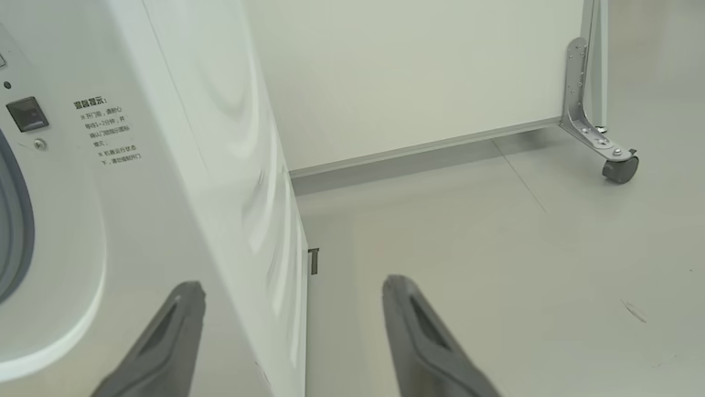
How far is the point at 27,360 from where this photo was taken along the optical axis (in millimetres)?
425

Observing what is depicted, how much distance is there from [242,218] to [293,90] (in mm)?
547

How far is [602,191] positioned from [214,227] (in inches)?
31.71

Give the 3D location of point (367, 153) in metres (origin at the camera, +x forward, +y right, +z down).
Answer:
(1.035, 0.030, -0.100)

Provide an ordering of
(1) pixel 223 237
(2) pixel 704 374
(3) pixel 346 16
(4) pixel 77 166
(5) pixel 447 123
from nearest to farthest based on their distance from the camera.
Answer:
(4) pixel 77 166
(1) pixel 223 237
(2) pixel 704 374
(3) pixel 346 16
(5) pixel 447 123

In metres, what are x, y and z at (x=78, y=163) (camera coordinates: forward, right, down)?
(0.310, -0.199, -0.027)

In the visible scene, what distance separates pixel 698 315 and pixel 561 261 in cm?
18.9

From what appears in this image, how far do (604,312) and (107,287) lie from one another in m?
0.653

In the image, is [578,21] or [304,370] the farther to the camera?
[578,21]

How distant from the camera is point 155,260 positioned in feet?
1.143

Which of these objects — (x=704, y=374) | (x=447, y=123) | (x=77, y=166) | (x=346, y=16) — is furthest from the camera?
(x=447, y=123)

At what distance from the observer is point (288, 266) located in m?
0.639

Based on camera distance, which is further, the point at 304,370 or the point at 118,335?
the point at 304,370

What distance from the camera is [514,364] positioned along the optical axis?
2.045ft

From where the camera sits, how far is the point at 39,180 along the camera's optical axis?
12.81 inches

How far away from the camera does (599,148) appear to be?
3.077 feet

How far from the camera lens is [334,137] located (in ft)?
3.298

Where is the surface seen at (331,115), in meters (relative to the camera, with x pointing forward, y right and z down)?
(0.980, -0.047, -0.175)

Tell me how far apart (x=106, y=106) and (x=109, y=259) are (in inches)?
5.18

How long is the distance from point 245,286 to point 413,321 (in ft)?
1.118

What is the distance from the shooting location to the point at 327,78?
93.6 cm

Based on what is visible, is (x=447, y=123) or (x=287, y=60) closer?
(x=287, y=60)

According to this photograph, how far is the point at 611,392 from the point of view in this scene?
0.570 metres
